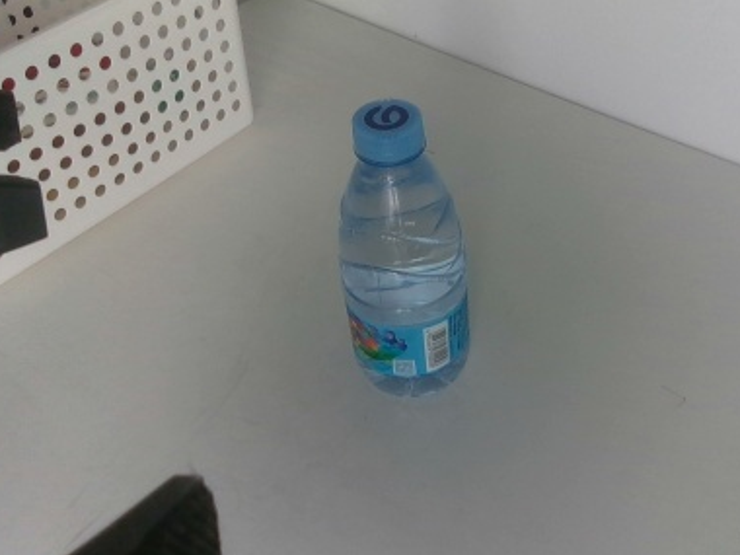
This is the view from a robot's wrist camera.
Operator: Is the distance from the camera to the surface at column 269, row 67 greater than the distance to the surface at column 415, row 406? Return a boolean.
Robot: True
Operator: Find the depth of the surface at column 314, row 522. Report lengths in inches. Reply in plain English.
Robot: Its depth is about 16.7 inches.
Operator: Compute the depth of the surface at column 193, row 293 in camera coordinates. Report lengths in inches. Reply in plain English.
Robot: The surface at column 193, row 293 sits about 21.8 inches away.
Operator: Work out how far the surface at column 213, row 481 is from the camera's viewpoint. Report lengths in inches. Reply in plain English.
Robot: I'd say 17.6 inches.
